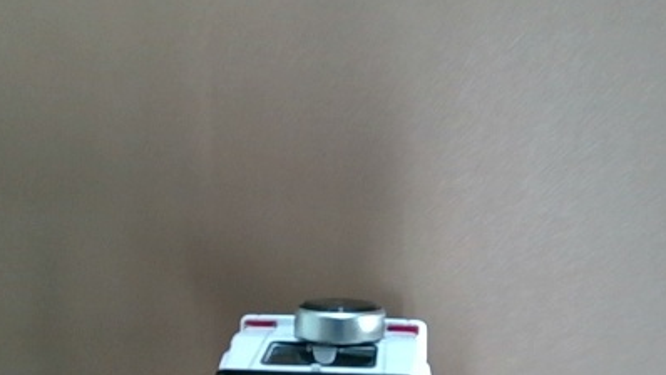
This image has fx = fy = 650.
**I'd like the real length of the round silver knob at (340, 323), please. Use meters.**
0.019 meters

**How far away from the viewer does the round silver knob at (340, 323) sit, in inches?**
5.5 inches

